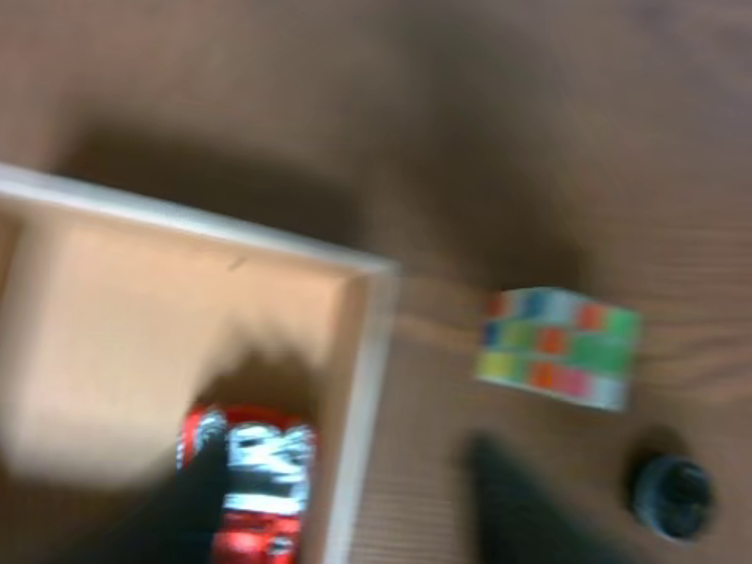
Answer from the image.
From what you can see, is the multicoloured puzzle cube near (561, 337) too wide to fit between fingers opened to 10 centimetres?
nope

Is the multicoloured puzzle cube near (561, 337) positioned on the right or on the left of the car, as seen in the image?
right

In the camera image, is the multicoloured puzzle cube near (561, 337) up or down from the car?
up

